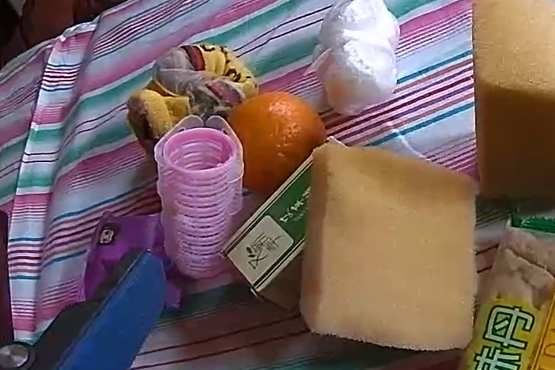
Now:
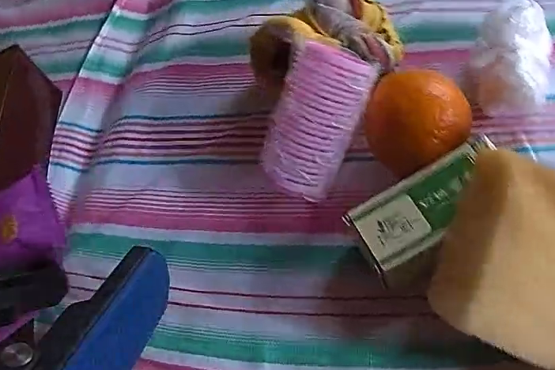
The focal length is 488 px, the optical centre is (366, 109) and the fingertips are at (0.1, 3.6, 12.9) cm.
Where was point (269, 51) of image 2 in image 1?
[139, 125]
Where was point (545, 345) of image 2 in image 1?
[421, 327]
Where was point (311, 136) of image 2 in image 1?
[189, 189]
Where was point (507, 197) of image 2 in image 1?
[328, 188]
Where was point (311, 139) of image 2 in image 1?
[190, 191]
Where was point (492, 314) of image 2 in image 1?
[347, 308]
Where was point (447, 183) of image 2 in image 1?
[303, 192]
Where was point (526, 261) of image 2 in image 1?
[365, 247]
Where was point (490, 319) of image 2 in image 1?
[347, 314]
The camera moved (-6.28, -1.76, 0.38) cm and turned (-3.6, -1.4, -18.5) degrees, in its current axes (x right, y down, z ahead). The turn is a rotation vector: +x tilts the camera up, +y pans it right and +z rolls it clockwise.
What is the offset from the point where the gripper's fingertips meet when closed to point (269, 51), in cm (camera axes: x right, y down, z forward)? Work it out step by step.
Same point in image 1: (139, 125)
Lens distortion: too large to triangulate
Depth by eye ≈ 25.3 cm
Right of the camera = (x - centre x) · depth / focal length = (269 - 366) · 25.3 / 488 = -5.0 cm
Down from the camera = (y - centre y) · depth / focal length = (51 - 109) · 25.3 / 488 = -3.0 cm
From the fingertips = (right, down, depth) - fingertips = (-5.0, -3.0, 25.3) - (0.1, 3.6, 12.9) = (-5.1, -6.6, 12.4) cm
Between the fingers? no
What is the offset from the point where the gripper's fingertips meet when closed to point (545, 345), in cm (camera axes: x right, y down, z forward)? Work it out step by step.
Same point in image 1: (421, 327)
Lens distortion: too large to triangulate
Depth by eye ≈ 14.8 cm
Right of the camera ≈ 6.3 cm
Down from the camera ≈ 8.3 cm
From the fingertips = (right, down, depth) - fingertips = (6.3, 8.3, 14.8) - (0.1, 3.6, 12.9) = (6.2, 4.7, 1.9) cm
Between the fingers? no
